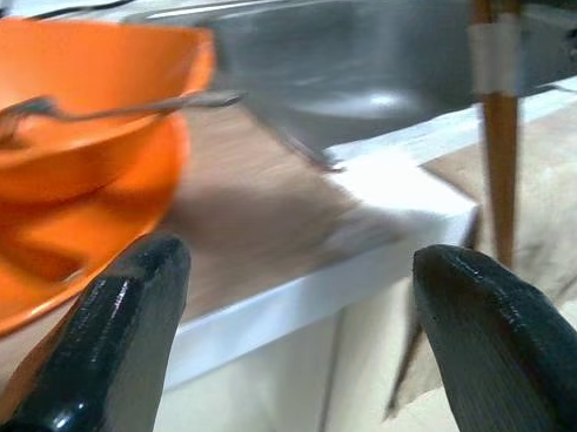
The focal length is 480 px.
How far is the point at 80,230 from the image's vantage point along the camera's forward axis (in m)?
0.227

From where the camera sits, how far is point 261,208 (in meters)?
0.261

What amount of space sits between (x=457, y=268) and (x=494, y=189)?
10.8 cm

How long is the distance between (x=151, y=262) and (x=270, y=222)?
16.7 cm

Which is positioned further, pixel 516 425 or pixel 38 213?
pixel 38 213

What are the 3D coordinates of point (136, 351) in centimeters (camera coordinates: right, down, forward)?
(-2.2, 2.0, 6.9)

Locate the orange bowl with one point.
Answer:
[105,62]

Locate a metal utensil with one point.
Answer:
(104,112)

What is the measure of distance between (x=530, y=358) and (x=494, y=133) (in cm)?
12.0

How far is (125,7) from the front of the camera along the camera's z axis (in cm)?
59.7

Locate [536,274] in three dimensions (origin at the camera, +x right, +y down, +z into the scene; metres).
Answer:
(0.165, 0.039, 0.326)

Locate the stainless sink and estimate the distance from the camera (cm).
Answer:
(375, 69), 78.2 cm

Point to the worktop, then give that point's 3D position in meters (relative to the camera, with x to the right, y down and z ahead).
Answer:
(281, 279), at (-0.003, 0.029, 0.218)

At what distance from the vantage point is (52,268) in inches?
8.14

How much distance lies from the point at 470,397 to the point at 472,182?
0.227m

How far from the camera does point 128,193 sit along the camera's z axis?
251 millimetres

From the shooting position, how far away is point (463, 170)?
0.295 meters

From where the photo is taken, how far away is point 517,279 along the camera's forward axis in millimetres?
81

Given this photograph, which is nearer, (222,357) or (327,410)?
(222,357)

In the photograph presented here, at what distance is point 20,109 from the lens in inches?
10.41

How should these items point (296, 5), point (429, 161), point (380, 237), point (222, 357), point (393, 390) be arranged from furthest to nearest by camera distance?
point (296, 5) → point (393, 390) → point (429, 161) → point (380, 237) → point (222, 357)
